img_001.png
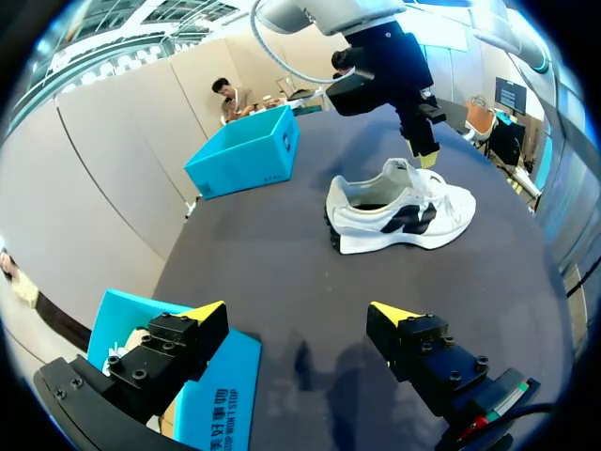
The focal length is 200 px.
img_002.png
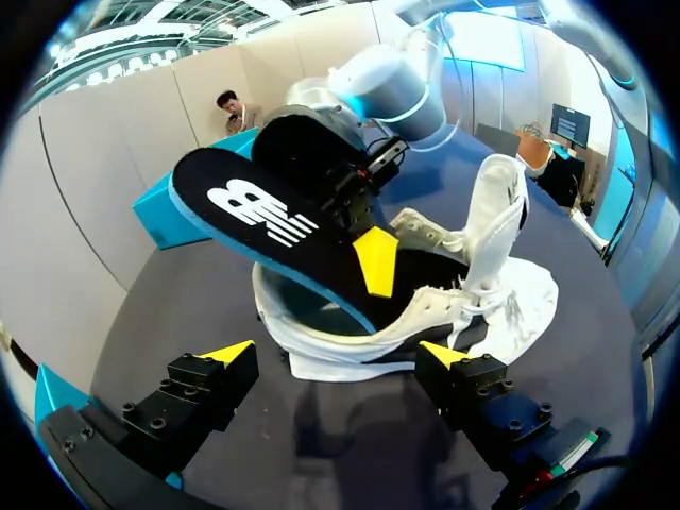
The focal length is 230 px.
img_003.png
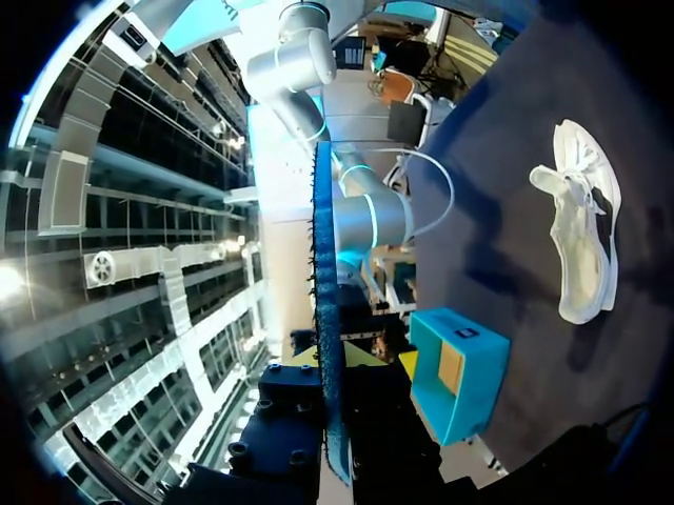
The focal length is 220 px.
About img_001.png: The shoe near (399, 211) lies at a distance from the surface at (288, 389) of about 29 cm.
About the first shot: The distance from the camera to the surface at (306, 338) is 25 cm.
